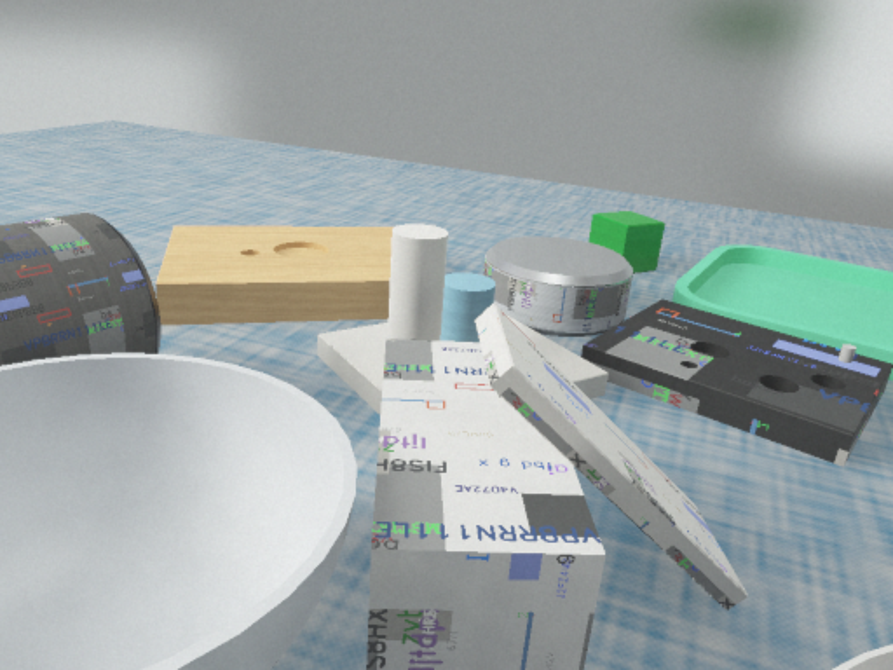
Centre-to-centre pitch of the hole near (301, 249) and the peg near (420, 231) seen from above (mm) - 150mm
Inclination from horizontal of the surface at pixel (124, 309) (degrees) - 74 deg
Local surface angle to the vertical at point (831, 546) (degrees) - 90 deg
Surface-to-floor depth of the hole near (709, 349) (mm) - 5mm
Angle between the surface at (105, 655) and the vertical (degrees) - 90 deg
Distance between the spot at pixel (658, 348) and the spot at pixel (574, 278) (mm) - 59mm
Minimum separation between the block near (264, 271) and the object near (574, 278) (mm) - 29mm
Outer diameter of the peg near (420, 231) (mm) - 23mm
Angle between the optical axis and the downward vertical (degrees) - 67 deg
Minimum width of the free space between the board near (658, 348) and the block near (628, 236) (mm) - 84mm
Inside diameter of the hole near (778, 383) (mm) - 17mm
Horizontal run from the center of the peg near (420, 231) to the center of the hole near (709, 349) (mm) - 150mm
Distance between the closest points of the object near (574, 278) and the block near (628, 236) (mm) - 54mm
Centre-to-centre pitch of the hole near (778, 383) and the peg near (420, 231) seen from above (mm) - 165mm
